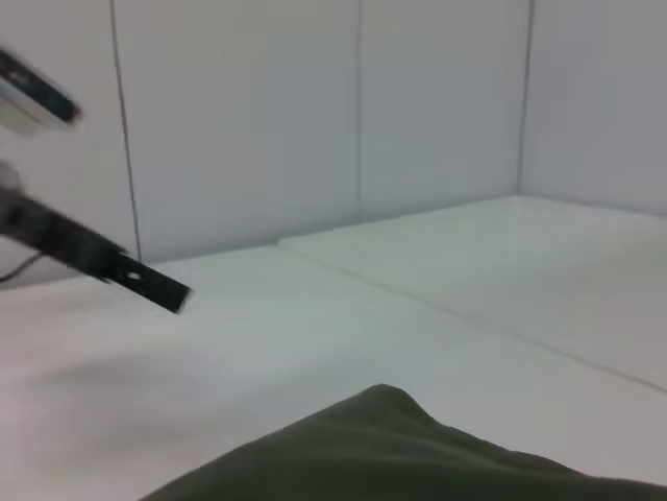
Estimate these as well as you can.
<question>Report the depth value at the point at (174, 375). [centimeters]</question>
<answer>Looks like 54 cm.</answer>
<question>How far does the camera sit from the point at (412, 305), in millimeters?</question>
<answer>Depth: 695 mm.</answer>
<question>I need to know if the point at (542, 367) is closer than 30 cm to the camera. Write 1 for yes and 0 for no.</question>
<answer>0</answer>
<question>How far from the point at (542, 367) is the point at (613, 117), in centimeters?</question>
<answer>roughly 73 cm</answer>
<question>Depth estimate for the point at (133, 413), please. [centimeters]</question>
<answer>48 cm or so.</answer>
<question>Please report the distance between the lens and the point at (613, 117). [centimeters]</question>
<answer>About 112 cm.</answer>
